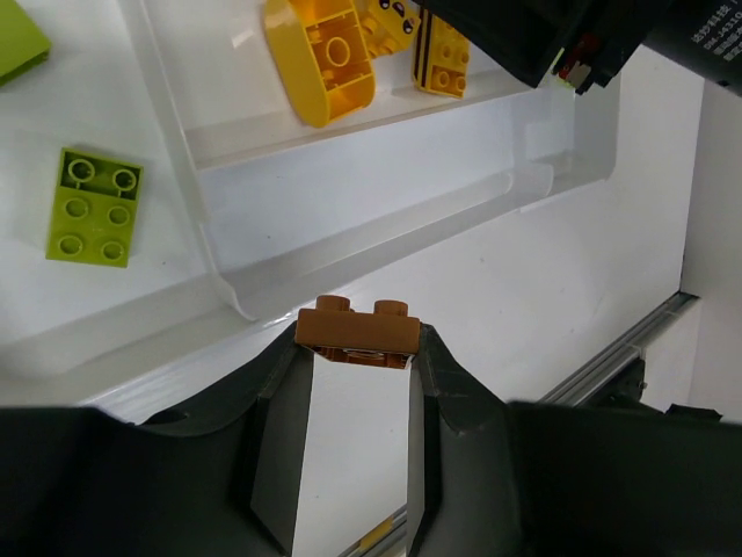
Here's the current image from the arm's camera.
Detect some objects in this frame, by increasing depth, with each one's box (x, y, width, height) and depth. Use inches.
1. green toy brick: [46, 149, 98, 119]; 7.7 in
2. yellow toy brick: [263, 0, 113, 128]; 8.5 in
3. white plastic tray: [0, 0, 246, 405]; 8.5 in
4. yellow toy brick: [361, 0, 59, 58]; 9.5 in
5. white plastic tray: [119, 0, 499, 320]; 10.6 in

